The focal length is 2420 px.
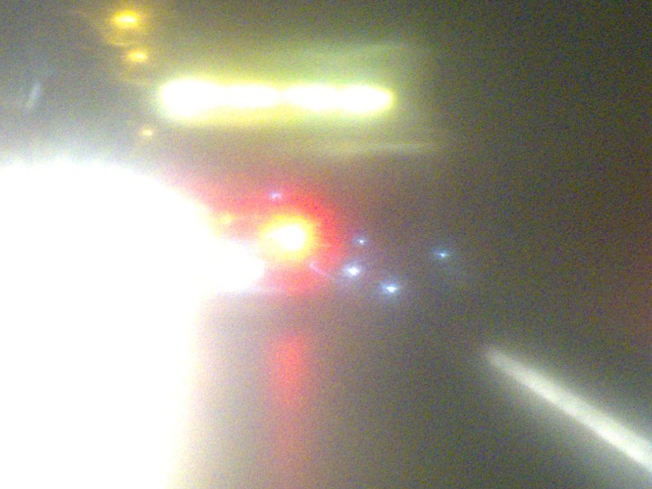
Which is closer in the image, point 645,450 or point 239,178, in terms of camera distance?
point 645,450

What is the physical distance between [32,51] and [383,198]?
39.5 ft

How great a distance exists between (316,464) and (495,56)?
14.1m

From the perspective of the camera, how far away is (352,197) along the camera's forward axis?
77.1 metres

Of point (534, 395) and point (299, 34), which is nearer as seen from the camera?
point (534, 395)

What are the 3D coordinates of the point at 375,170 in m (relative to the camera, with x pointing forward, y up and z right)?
(77.13, 2.33, 1.59)

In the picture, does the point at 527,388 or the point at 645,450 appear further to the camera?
the point at 527,388

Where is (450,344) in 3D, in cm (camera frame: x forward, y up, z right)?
(7712, -316, 396)

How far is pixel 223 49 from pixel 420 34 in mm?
6272

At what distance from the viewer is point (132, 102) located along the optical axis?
76.7 meters

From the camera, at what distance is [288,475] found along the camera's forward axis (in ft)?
252

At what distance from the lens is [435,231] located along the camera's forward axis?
77102mm

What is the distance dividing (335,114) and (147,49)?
6307 mm

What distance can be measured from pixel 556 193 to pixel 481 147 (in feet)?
9.10

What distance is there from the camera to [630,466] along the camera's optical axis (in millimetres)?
13660

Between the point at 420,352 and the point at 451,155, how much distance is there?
20.7 ft

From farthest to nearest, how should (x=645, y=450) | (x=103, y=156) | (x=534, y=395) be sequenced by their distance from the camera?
(x=103, y=156), (x=534, y=395), (x=645, y=450)

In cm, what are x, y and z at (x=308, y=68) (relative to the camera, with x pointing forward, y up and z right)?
(7693, 554, -57)

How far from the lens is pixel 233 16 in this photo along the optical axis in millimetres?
76687

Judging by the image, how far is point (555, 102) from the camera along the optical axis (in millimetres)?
76804

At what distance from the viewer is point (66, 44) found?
250 ft

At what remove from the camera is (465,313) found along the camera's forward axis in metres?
77.0

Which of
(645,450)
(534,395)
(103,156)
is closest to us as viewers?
(645,450)
